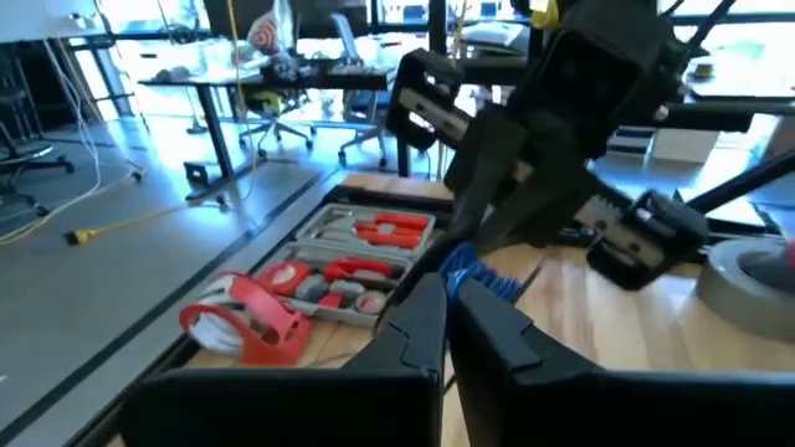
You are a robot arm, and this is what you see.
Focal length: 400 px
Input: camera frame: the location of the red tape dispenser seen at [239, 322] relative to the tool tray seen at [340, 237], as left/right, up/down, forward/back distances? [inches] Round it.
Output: 3 inches to the left / 3 inches down / 8 inches back
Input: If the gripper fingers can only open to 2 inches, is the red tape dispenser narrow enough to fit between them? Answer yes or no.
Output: no
